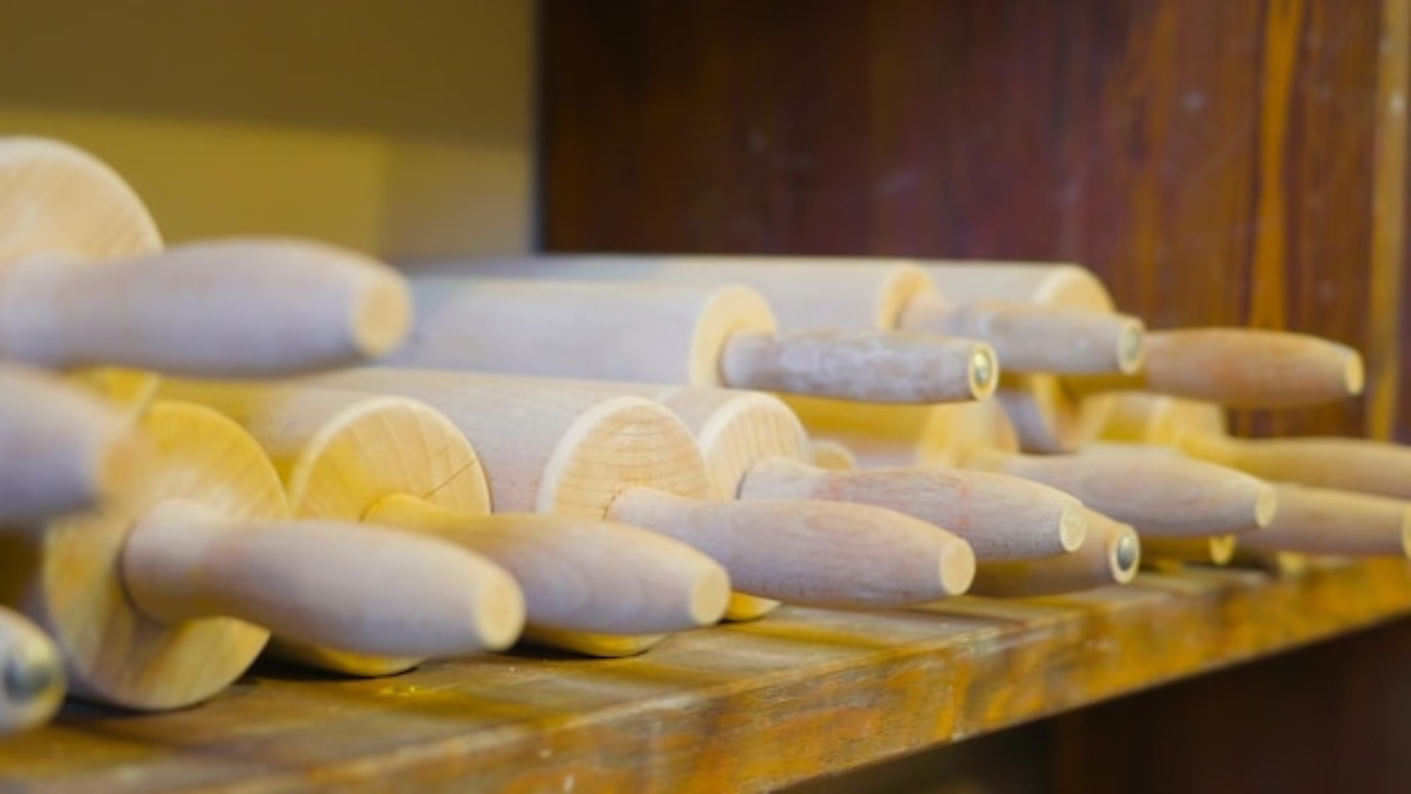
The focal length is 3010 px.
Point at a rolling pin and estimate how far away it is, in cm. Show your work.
Position in the image: (853, 303)
Endpoints: (420, 269), (1137, 343)
Span in pixels = √((1137 - 420)² + (343 - 269)²) = 721 px
Real span ≈ 28.0 cm
Distance = focal length · real span / span in pixels = 3010 · 28.0 / 721 = 116.9 cm
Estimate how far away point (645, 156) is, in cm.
155.5
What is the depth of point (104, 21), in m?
1.326
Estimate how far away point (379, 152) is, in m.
1.475
